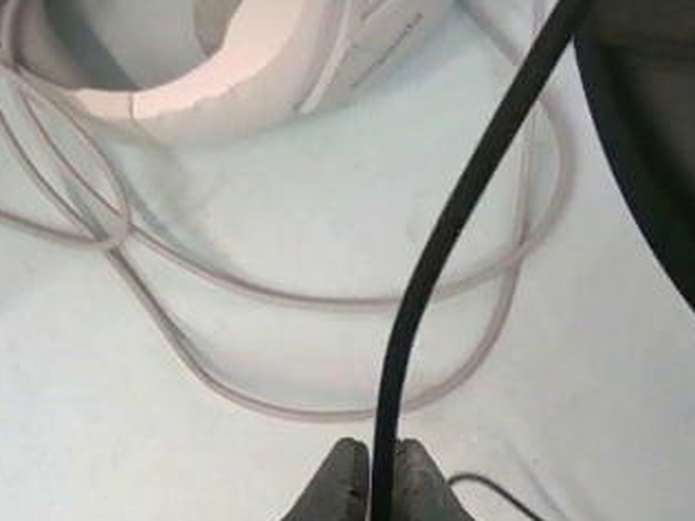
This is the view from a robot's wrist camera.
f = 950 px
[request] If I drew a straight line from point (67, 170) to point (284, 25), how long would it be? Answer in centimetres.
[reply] In the real scene, point (67, 170) and point (284, 25) are separated by 10.5 centimetres, point to point.
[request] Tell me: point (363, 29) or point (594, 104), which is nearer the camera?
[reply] Out of point (363, 29) and point (594, 104), closest to the camera is point (594, 104).
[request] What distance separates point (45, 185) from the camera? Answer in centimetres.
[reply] In this image, the depth of point (45, 185) is roughly 37.3 centimetres.
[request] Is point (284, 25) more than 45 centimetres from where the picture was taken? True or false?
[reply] False.
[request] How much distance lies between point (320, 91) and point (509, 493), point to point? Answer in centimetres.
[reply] The estimated distance from point (509, 493) to point (320, 91) is 16.3 centimetres.
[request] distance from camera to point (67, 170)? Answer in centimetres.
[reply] The camera is separated from point (67, 170) by 36.6 centimetres.
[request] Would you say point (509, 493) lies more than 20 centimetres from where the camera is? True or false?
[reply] True.
